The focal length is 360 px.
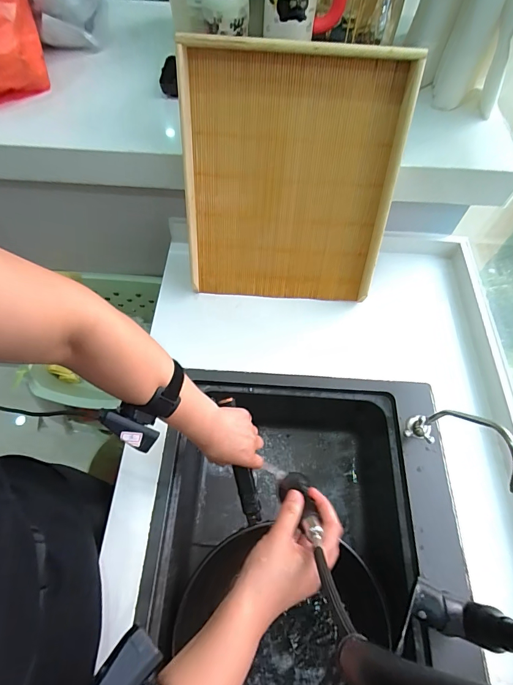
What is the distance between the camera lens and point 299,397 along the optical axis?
675 millimetres

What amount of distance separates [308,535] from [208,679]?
15.1 cm

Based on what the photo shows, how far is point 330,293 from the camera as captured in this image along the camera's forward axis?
2.401 feet

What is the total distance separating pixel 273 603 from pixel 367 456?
0.474 m

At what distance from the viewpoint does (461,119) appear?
0.687 metres

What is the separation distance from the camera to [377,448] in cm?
74.7

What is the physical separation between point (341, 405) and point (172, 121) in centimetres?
63.9

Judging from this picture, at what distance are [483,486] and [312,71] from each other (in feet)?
2.262

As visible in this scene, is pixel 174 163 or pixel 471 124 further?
pixel 471 124

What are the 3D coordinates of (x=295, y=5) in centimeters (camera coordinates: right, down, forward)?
(6.1, -52.6, 56.7)

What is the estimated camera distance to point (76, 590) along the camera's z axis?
378 mm

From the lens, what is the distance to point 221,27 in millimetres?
634

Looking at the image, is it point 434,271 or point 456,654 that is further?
point 434,271

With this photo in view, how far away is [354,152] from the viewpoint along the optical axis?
585mm

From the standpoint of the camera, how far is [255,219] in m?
0.650

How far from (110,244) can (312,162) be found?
20.80 inches

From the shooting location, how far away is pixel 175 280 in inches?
29.68

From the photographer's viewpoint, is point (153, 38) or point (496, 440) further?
point (153, 38)

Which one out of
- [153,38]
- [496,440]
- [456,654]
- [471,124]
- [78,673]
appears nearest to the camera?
[78,673]

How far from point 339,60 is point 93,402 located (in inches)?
33.78

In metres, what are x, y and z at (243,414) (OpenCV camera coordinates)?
(-0.020, 0.110, 0.555)

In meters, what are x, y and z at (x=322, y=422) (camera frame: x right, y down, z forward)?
(0.138, 0.168, 0.762)

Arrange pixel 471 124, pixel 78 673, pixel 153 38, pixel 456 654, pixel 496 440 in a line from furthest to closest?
pixel 153 38 > pixel 471 124 > pixel 496 440 > pixel 456 654 > pixel 78 673
